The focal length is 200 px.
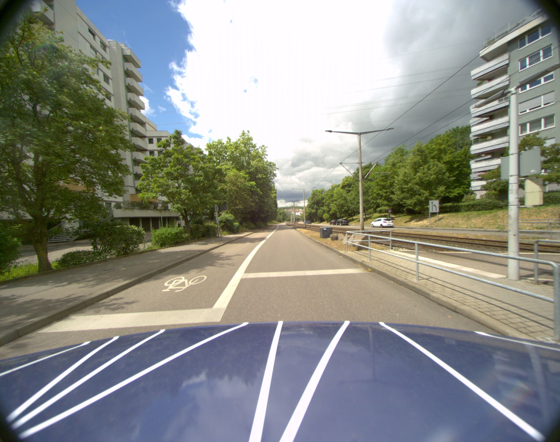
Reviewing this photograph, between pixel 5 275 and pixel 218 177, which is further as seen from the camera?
pixel 218 177

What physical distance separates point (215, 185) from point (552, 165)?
32872mm

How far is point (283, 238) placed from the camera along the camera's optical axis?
19387mm

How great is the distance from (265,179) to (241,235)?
15.8 meters

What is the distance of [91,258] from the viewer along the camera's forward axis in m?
7.77

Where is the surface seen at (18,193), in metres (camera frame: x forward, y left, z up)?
(6.96, 9.30, 1.06)

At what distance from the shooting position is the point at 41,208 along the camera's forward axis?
678 centimetres

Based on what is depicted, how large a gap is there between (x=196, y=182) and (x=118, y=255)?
6488mm

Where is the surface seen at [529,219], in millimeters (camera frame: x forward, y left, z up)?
(16307, -20586, 337)

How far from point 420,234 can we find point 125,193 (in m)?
20.1

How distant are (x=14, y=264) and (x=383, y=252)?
1246cm

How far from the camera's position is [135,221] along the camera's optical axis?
28773 millimetres

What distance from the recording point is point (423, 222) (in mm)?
27022

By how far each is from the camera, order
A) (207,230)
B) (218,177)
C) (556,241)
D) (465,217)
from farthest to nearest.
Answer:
(465,217) > (207,230) > (218,177) > (556,241)

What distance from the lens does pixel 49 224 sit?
285 inches

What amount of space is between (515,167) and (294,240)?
44.5 feet

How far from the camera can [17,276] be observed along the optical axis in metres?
7.27

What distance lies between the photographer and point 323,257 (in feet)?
28.5

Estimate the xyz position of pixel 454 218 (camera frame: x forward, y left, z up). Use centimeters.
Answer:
(2334, -2060, 49)

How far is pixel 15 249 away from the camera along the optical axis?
537 centimetres

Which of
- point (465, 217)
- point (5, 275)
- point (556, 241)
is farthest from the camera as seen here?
point (465, 217)

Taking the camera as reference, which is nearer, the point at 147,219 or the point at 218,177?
the point at 218,177
